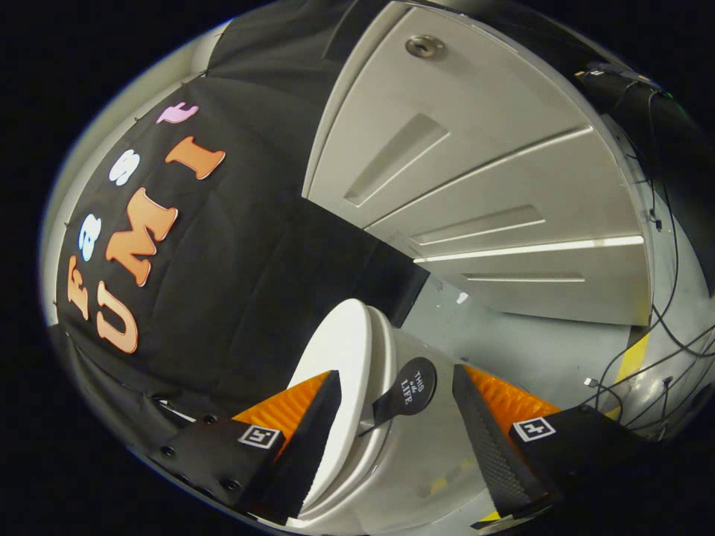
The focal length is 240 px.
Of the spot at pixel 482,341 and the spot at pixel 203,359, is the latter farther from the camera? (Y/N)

Y

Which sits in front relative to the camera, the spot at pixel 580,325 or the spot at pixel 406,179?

the spot at pixel 406,179

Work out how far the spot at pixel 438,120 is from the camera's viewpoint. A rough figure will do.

5 inches

